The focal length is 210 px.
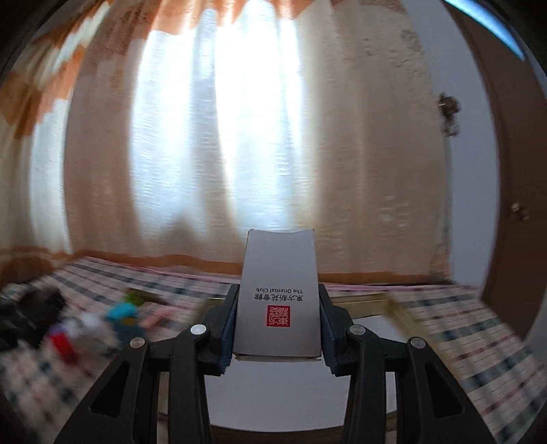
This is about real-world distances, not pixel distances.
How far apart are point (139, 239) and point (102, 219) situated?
182 mm

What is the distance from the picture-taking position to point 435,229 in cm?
36.7

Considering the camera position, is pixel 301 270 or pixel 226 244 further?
pixel 226 244

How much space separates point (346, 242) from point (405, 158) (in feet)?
0.697

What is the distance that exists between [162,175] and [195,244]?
0.626 ft

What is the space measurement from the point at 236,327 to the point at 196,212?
39.3cm

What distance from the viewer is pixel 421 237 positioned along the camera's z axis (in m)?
0.379

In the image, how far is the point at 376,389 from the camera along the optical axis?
0.148 ft

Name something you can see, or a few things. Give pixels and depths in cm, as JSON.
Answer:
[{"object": "grey box", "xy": [279, 290], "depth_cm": 10.3}]

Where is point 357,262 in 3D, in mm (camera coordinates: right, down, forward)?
(172, 58, 419)

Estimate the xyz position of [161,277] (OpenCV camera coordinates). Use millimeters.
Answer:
(-273, 100, 442)

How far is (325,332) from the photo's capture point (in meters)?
0.085

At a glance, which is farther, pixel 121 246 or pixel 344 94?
pixel 121 246

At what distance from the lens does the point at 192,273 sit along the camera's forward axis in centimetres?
47.8

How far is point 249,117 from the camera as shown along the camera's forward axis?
14.18 inches

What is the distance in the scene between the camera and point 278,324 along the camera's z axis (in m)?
0.092

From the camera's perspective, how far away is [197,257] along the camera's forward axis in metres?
0.481

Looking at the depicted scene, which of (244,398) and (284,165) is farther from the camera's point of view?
(284,165)
